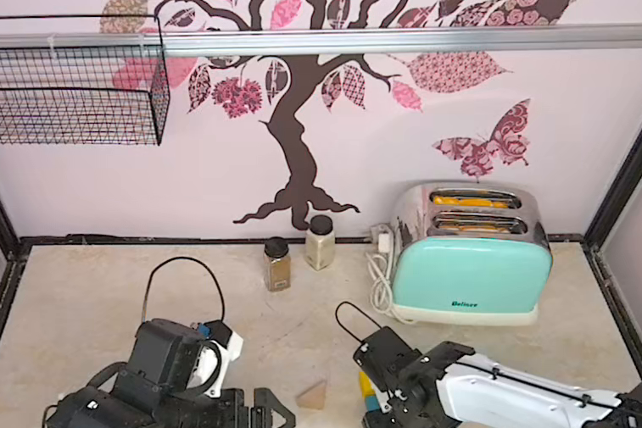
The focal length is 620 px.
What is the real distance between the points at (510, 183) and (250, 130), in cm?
51.0
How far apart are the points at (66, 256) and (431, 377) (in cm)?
83.1
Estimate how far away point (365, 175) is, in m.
1.18
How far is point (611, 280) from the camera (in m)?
1.23
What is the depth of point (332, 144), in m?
1.12
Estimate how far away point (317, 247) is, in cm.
114.4
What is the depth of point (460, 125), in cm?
109.6
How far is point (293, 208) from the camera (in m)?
1.24
